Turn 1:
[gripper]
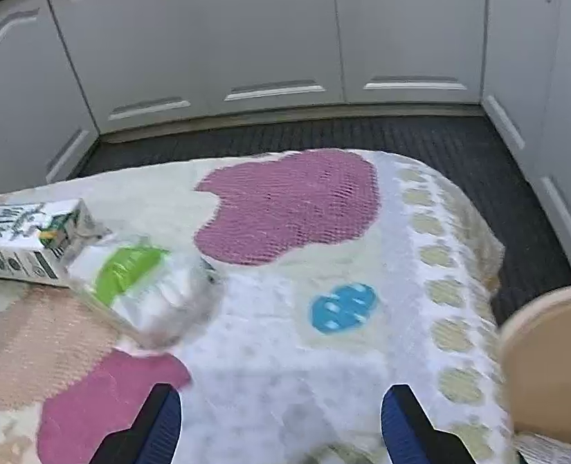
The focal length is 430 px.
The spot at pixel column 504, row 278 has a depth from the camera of 816 mm.
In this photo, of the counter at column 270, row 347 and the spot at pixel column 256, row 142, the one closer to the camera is the counter at column 270, row 347.
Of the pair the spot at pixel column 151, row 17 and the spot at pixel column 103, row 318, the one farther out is the spot at pixel column 151, row 17.
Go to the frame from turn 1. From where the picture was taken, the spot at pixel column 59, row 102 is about 1254 mm away.
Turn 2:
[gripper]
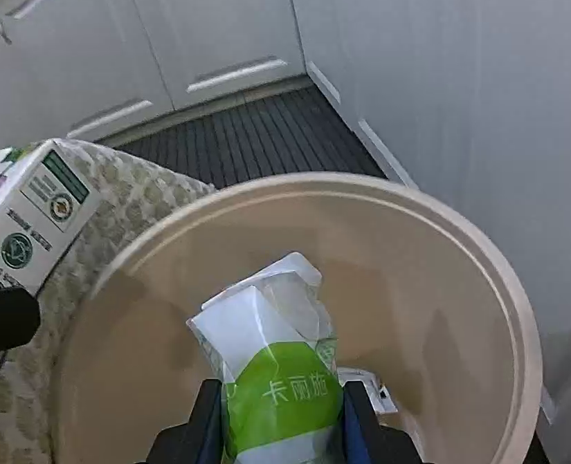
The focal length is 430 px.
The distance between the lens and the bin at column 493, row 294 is 212 mm.
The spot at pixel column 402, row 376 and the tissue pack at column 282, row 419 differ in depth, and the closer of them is the tissue pack at column 282, row 419.
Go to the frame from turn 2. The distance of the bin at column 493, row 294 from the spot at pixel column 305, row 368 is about 156 mm.
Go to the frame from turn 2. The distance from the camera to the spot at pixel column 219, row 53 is 1304 mm.
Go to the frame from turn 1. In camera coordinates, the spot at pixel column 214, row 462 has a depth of 155 mm.
